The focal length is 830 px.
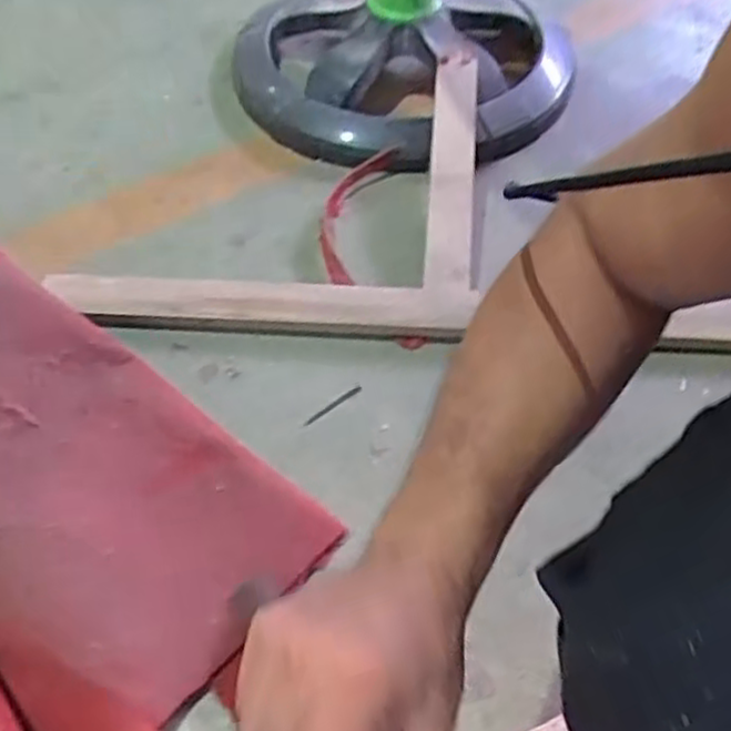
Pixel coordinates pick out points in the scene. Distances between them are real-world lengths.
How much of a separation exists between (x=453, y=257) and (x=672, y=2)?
2.641 ft

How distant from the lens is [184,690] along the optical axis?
2.094 feet

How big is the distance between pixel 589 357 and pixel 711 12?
107.8 centimetres

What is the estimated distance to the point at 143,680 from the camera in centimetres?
62.9

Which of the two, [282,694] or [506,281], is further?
[506,281]

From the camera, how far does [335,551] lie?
0.724 m

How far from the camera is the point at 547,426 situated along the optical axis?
404mm

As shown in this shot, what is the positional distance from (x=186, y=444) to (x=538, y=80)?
694 mm

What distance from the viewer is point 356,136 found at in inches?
43.73

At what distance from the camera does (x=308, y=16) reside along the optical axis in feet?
3.888

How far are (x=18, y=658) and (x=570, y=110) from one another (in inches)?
36.24

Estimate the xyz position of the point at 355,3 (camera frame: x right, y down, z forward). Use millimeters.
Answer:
(-14, -524, 1192)

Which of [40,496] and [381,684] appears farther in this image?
[40,496]

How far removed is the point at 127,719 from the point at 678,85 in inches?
41.96

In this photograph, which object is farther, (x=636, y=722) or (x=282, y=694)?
(x=282, y=694)

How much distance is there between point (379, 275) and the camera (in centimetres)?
96.7

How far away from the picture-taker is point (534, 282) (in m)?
0.415

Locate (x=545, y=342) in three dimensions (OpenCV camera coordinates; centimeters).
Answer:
(8.9, -1.2, 40.7)

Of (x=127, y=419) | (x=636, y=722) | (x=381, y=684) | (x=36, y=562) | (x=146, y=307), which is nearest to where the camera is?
(x=636, y=722)

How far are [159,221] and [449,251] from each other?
1.275ft

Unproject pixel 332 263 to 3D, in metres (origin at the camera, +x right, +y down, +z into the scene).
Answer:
(-0.038, -0.118, 0.956)

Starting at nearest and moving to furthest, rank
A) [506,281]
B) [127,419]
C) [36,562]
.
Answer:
[506,281] → [36,562] → [127,419]

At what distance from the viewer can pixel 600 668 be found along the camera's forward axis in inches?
10.14
